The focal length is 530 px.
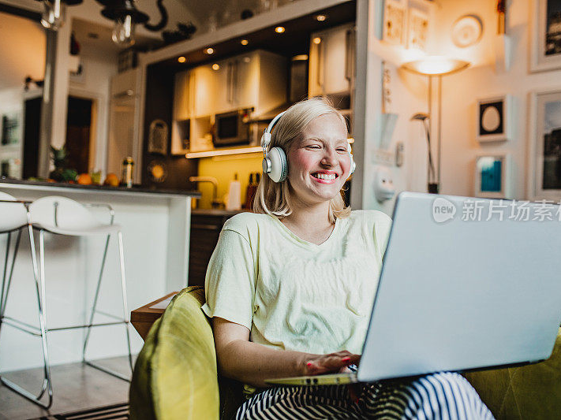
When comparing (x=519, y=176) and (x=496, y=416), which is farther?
(x=519, y=176)

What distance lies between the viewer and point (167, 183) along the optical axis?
19.4ft

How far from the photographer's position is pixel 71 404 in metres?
2.46

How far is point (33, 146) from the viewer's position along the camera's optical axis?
17.9 feet

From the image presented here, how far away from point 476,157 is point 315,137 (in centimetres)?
260

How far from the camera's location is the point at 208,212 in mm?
4820

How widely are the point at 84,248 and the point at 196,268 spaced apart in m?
1.72

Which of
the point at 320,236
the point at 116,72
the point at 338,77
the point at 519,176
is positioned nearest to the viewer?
the point at 320,236

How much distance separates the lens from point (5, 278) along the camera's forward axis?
2852 mm

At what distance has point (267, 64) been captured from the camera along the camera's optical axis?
4.95 metres

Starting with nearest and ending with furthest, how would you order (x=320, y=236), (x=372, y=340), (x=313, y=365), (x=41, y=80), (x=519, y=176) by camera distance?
1. (x=372, y=340)
2. (x=313, y=365)
3. (x=320, y=236)
4. (x=519, y=176)
5. (x=41, y=80)

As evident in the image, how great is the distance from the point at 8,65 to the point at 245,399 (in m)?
5.37

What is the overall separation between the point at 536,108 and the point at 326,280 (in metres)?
2.73

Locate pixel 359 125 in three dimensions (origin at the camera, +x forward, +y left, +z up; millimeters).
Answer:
(3534, -524, 560)

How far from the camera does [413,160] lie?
3917 mm

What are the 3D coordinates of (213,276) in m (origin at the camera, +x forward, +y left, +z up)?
(1.19, 0.15, -0.15)

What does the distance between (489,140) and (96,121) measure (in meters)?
4.72

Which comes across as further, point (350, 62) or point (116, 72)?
point (116, 72)

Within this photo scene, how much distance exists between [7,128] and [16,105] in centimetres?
25

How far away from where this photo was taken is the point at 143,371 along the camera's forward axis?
0.83 metres

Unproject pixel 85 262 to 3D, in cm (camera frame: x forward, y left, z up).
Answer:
(321, 116, -32)

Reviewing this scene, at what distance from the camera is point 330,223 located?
4.62ft

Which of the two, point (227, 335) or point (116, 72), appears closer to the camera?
point (227, 335)
